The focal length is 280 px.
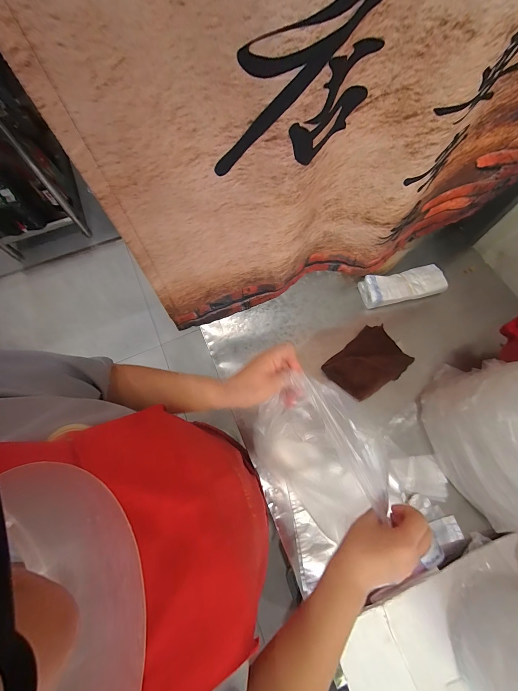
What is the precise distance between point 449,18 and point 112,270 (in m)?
1.837

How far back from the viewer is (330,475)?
490 millimetres

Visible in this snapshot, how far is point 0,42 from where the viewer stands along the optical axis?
143 millimetres

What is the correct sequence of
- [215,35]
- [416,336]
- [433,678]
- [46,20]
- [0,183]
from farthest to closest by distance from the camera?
1. [0,183]
2. [416,336]
3. [433,678]
4. [215,35]
5. [46,20]

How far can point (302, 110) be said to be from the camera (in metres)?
0.239

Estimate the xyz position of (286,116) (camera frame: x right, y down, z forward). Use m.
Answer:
(0.025, -0.204, 0.240)

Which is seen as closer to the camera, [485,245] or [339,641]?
[339,641]

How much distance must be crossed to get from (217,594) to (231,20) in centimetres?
45.0

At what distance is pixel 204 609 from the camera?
241 millimetres

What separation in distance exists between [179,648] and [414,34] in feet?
1.806

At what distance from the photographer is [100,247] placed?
1.690 m

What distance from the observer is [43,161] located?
1653 mm

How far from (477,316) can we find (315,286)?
0.419 metres

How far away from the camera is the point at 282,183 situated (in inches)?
12.06

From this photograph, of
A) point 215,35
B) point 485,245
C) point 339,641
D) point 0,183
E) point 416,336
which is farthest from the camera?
point 0,183

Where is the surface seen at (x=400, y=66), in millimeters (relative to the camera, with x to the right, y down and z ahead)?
(142, -280, 269)

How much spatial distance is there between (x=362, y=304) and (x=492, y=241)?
1.481 ft

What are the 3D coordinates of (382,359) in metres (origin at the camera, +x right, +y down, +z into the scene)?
(0.281, 0.029, 0.633)

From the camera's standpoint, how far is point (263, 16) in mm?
181

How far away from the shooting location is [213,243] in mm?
374

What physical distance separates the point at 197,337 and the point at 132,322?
355 mm

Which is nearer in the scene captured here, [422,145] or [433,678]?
[422,145]

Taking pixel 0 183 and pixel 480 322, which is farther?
pixel 0 183
